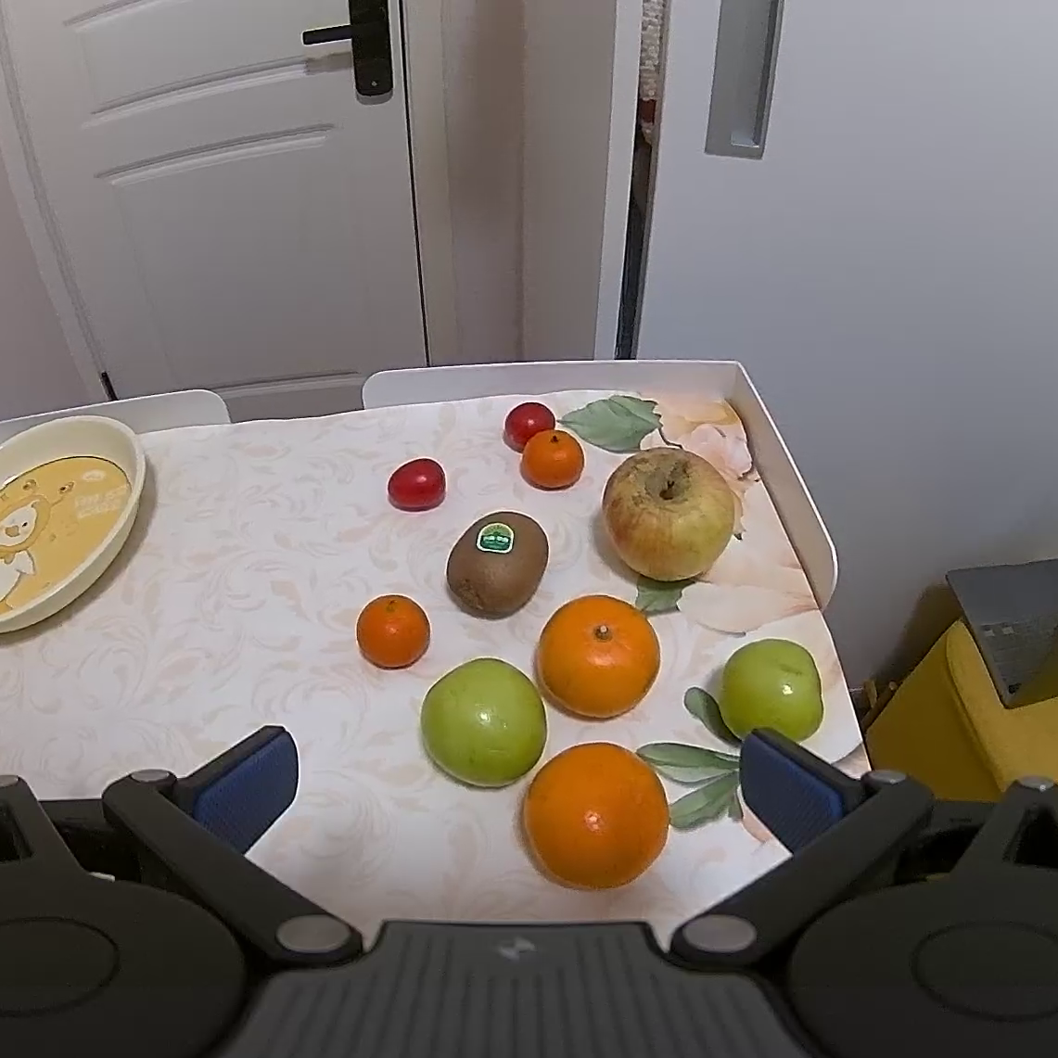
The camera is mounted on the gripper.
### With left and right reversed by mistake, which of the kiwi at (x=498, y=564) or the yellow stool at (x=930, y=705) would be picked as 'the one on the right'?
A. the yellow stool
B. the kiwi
B.

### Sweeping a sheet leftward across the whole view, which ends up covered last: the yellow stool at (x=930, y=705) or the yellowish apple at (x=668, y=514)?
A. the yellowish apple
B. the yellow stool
A.

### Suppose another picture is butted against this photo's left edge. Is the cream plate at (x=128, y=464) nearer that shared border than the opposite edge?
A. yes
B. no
A.

